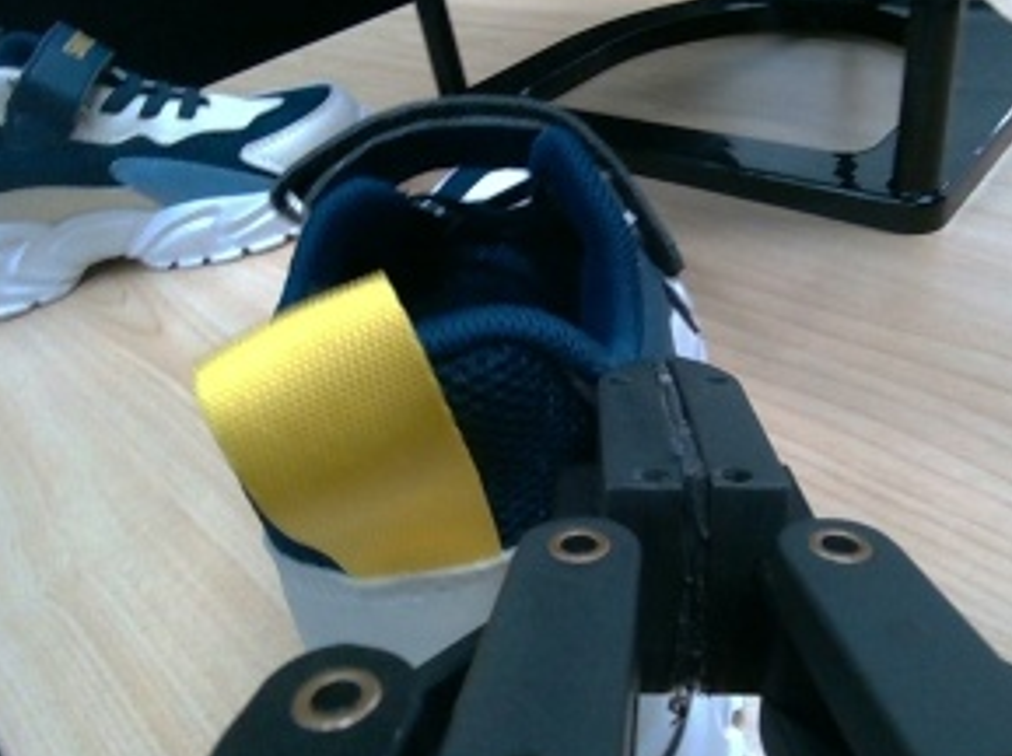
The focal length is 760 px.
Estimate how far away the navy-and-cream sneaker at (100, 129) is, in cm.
30.5
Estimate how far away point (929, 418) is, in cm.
20.4
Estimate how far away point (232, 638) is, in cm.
18.4
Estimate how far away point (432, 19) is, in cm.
37.7
